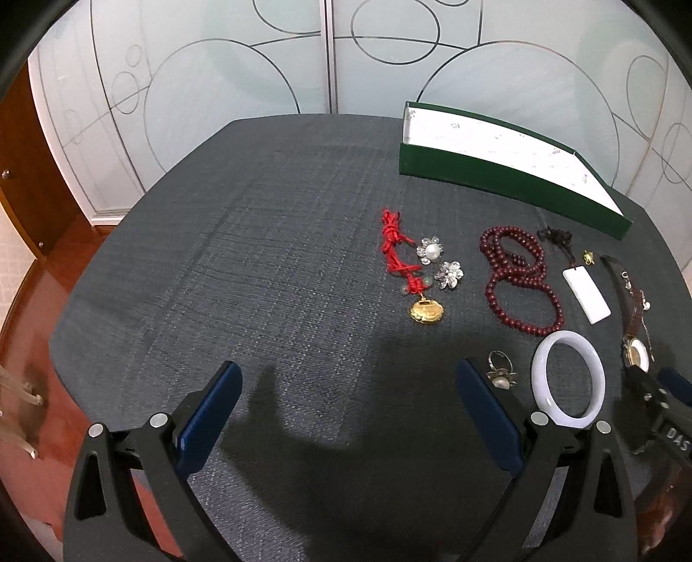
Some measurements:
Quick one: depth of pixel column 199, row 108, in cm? Roughly 44.9 centimetres.
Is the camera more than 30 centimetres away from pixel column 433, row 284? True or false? False.
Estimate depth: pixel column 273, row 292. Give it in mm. About 171 millimetres.
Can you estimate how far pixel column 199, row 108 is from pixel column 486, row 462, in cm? It's about 75.7 centimetres.
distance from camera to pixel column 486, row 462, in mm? 103 millimetres from the camera.
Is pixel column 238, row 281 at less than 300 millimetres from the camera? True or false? True.
